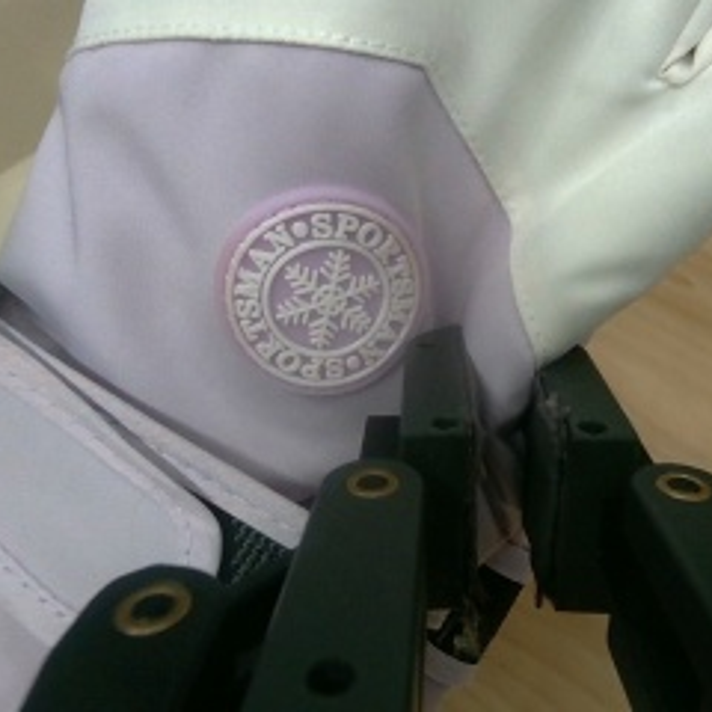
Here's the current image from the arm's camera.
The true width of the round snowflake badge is 2.7 centimeters.
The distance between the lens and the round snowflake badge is 8.9 centimeters.
